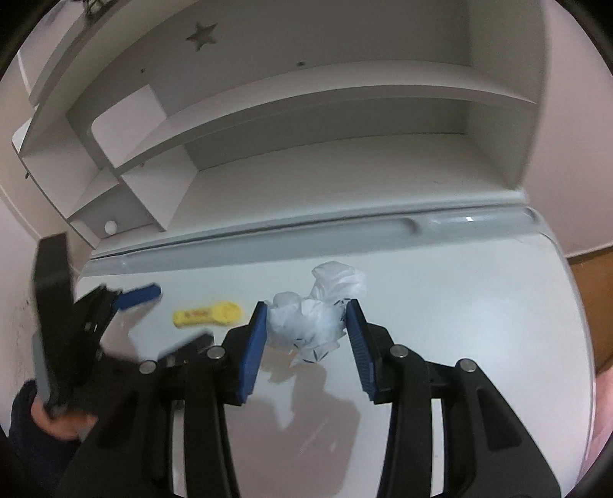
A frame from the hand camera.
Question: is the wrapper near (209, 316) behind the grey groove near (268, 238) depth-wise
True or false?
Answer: False.

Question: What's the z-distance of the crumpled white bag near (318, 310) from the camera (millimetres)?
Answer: The crumpled white bag near (318, 310) sits about 106 mm away.

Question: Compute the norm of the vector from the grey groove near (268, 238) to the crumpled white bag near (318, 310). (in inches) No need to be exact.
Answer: roughly 6 in

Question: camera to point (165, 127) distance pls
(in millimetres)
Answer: Somewhere near 233 mm.

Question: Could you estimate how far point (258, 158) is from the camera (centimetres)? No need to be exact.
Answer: Close to 35 cm.

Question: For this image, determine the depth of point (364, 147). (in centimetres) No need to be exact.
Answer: Looks like 31 cm.

